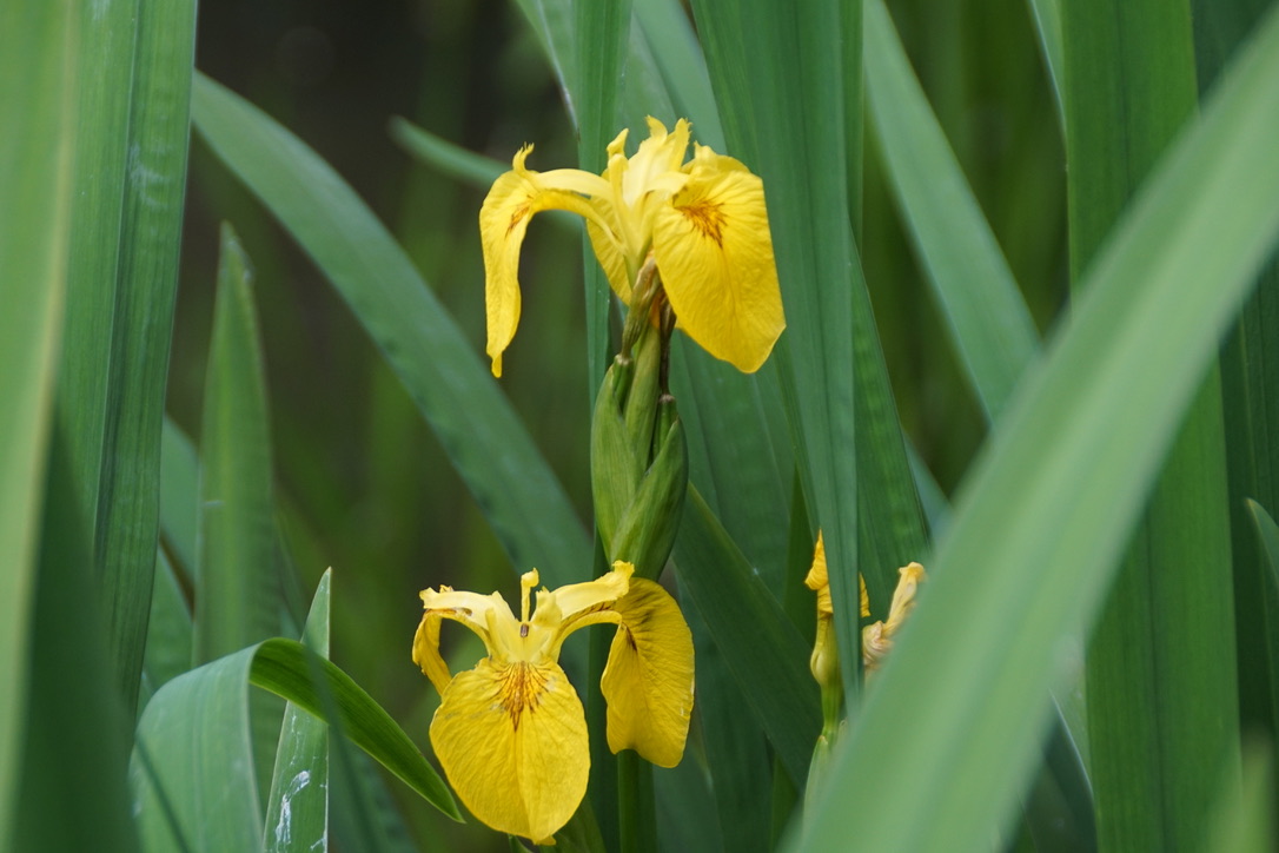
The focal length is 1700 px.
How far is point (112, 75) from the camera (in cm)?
44.8
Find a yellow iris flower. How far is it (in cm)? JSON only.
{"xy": [656, 223], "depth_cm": 43.0}
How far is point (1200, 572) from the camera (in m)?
0.357
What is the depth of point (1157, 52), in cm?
34.8
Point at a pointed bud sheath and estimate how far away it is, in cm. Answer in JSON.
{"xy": [637, 462], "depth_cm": 42.0}
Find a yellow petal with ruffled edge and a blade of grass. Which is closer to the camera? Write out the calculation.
Yellow petal with ruffled edge: at (510, 236), depth ~ 44.2 cm
Blade of grass: at (239, 496), depth ~ 51.7 cm
Comparison: 44.2 < 51.7
Answer: yellow petal with ruffled edge
